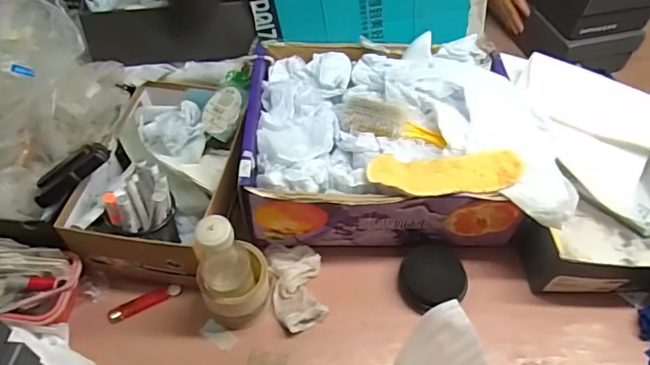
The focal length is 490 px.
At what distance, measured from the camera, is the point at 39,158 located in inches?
27.01

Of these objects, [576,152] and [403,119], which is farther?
[576,152]

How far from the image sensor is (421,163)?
2.157 ft

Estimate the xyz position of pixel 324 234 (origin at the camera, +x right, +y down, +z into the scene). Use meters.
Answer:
(0.000, 0.074, 0.688)

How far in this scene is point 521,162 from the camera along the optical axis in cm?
63.7

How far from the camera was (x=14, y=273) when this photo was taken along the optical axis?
613 mm

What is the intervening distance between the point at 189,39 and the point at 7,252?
0.39 m

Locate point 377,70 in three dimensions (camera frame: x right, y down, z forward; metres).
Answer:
(0.085, -0.180, 0.776)

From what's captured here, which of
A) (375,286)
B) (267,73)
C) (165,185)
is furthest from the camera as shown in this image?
(267,73)

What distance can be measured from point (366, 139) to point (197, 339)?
1.185ft

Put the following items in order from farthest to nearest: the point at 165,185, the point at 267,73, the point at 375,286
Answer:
1. the point at 267,73
2. the point at 375,286
3. the point at 165,185

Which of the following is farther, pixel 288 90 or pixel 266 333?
pixel 288 90

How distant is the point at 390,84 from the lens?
731 millimetres

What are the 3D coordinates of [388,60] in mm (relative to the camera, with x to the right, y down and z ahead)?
(103, -197, 783)

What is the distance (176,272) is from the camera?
65.0 centimetres

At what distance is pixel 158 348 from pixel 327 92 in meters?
0.44

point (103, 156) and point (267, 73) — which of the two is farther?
point (267, 73)

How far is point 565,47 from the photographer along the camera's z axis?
92.2 centimetres

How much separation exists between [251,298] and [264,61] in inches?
14.76

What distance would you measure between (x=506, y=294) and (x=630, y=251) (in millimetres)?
217

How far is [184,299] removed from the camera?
0.68 m

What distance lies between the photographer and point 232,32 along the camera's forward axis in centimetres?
78.8

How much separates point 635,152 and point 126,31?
2.981 ft
